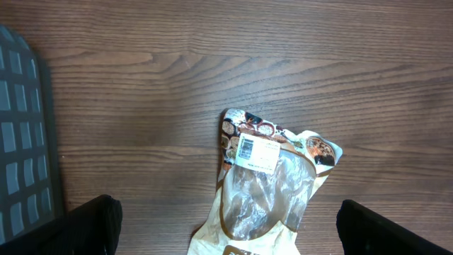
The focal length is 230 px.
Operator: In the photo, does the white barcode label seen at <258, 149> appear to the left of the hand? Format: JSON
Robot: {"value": false}
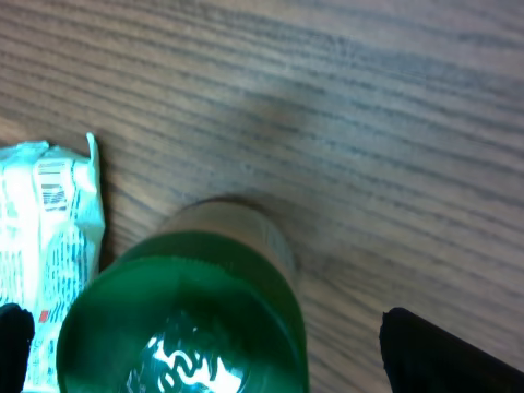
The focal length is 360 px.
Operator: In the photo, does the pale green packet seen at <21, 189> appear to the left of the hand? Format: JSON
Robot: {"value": true}
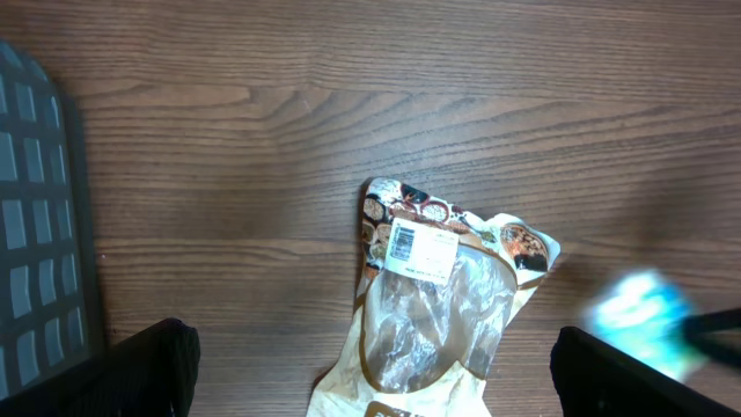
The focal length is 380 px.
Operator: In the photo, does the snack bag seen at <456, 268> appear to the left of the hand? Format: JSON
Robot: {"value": false}
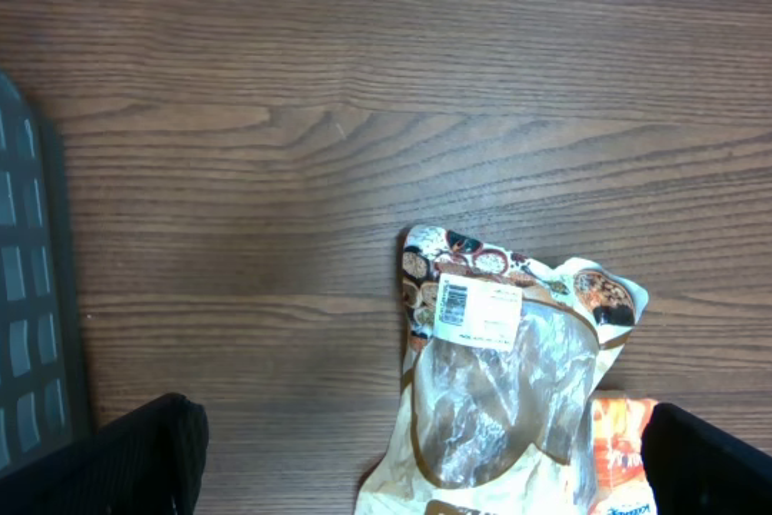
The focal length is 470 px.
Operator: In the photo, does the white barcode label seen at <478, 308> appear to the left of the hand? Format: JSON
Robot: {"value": false}
